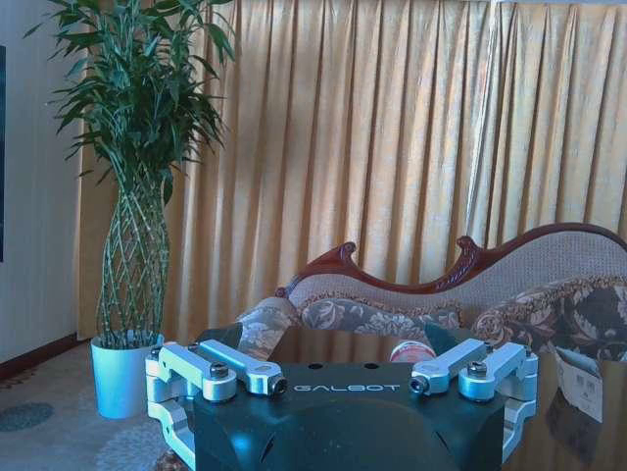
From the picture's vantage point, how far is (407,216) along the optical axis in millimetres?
2381

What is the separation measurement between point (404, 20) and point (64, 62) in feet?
6.867

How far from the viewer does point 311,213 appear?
247.0 cm

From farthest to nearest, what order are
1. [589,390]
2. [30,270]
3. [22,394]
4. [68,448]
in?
1. [30,270]
2. [22,394]
3. [68,448]
4. [589,390]

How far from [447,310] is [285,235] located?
116.3cm

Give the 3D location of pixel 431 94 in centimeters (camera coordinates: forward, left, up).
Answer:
(232.8, -70.3, 88.2)

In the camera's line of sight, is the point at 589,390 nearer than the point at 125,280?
Yes

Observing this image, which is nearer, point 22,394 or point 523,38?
point 22,394

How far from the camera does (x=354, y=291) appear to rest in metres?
1.818

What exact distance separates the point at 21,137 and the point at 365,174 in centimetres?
194.9

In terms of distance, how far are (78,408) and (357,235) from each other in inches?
68.10

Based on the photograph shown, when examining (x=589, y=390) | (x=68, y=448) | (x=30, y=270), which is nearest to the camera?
(x=589, y=390)

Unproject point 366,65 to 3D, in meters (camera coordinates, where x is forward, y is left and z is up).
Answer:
(2.353, -0.315, 1.072)

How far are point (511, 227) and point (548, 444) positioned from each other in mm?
2203

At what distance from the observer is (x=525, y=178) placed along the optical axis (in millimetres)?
2342

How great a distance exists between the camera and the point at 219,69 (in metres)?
2.426

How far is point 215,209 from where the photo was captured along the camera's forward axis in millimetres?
2477

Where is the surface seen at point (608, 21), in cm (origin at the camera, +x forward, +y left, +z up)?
(224.6, -171.4, 128.1)

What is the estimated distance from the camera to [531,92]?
2300 mm

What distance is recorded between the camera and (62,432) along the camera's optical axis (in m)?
1.669

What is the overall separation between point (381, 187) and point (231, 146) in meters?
0.982

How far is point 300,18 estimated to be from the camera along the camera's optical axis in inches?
93.18

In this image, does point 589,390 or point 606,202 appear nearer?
point 589,390
